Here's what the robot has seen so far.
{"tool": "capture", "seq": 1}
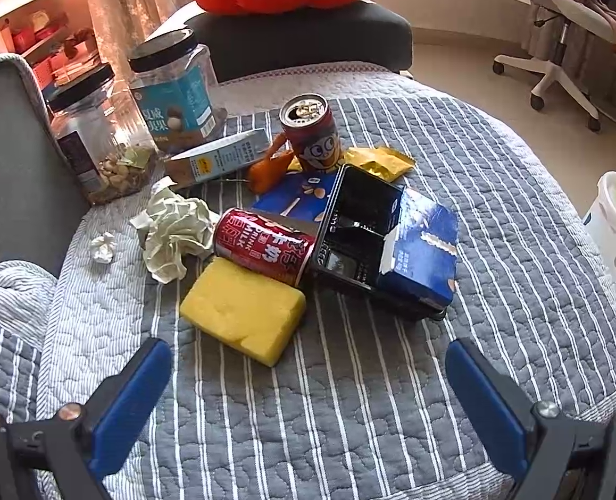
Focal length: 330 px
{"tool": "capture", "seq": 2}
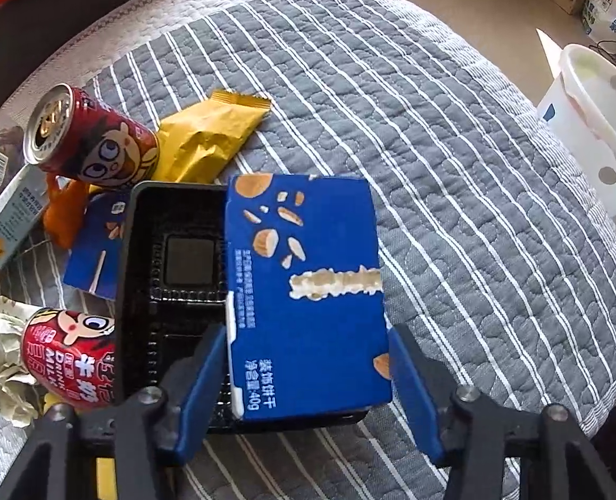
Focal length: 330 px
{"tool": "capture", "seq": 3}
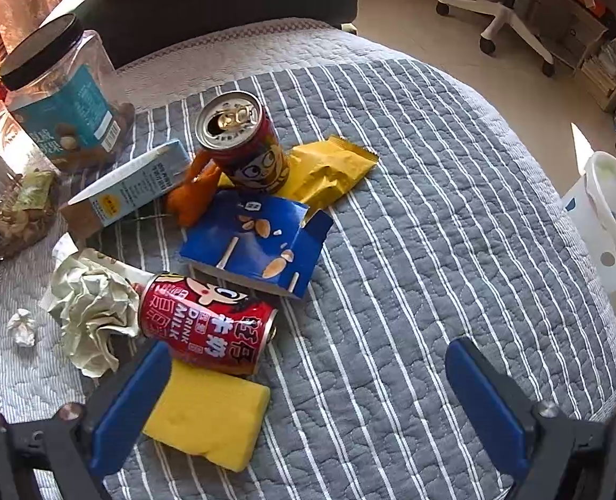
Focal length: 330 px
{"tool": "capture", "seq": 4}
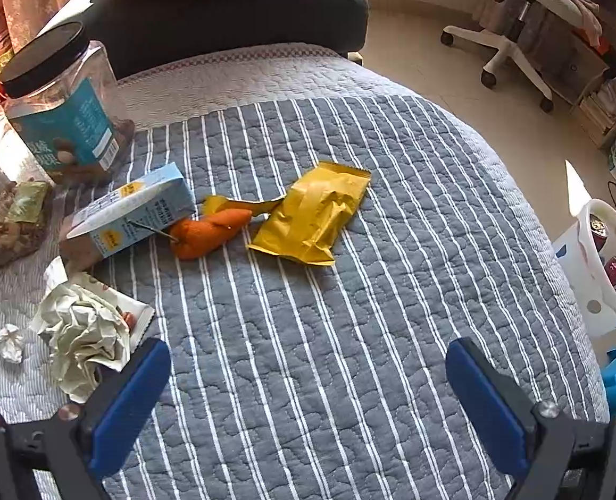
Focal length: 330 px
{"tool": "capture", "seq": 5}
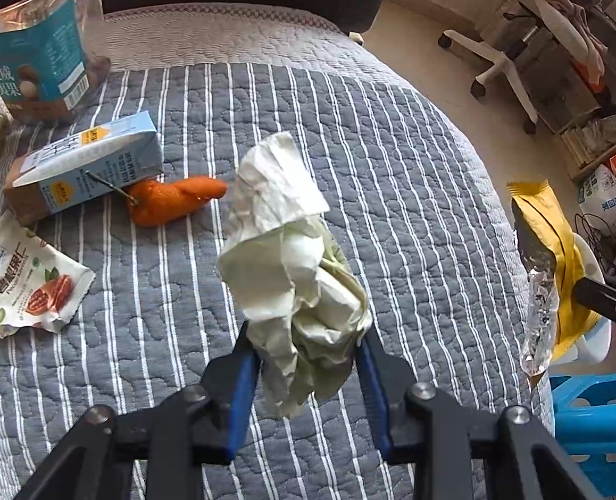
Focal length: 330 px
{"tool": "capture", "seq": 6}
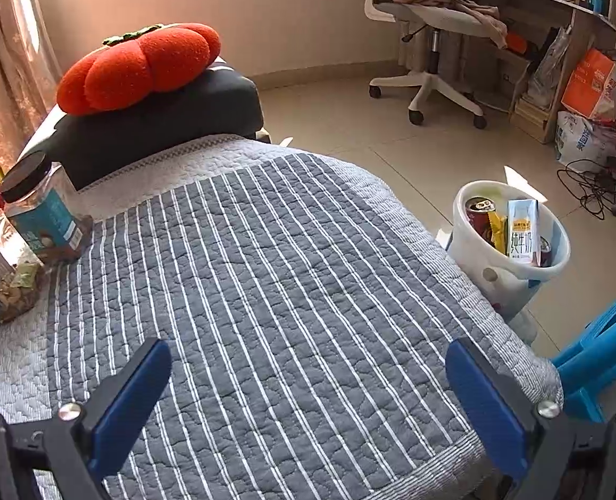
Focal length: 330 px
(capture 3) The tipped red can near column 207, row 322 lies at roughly 7.3 in from the camera.
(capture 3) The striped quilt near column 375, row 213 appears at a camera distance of 11.0 in.
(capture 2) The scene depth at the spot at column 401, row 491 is 5.8 in.
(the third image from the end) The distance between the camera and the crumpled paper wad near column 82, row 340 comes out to 7.0 in.
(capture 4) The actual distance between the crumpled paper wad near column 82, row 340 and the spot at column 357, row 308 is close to 8.3 in.
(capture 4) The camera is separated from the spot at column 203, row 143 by 12.6 in.
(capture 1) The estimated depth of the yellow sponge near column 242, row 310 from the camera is 9.5 in.
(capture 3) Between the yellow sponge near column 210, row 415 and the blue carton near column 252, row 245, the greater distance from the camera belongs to the blue carton.
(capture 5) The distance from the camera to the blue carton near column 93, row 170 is 7.0 in.
